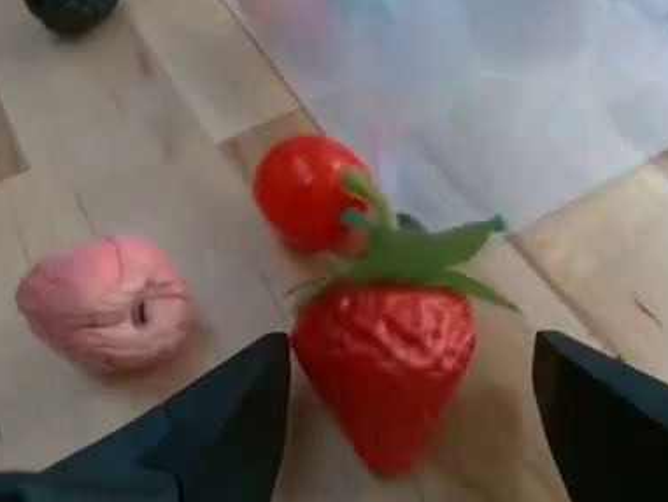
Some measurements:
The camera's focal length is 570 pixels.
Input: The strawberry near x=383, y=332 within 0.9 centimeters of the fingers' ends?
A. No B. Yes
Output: A
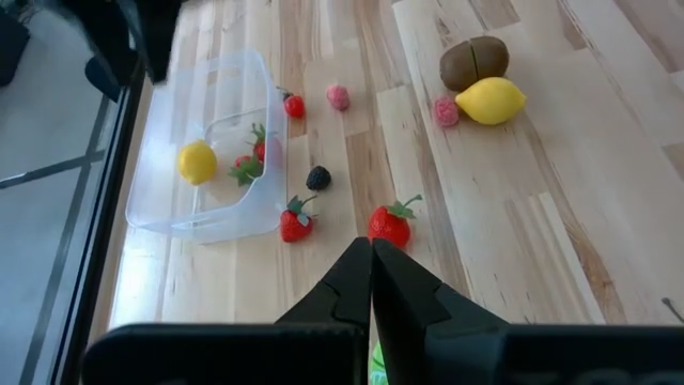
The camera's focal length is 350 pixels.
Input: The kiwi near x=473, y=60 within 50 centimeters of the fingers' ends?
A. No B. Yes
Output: B
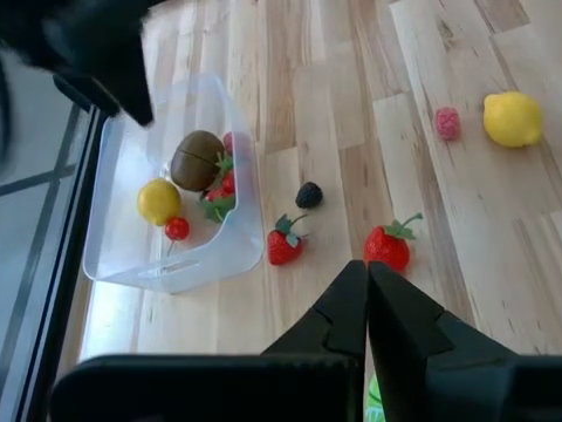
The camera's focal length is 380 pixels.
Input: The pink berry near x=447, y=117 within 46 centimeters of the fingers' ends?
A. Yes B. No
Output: A
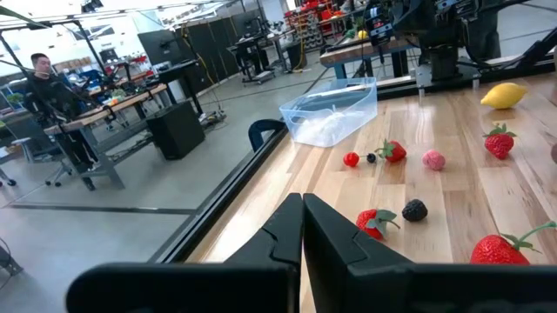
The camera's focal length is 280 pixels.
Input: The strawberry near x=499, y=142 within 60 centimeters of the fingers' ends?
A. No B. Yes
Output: B
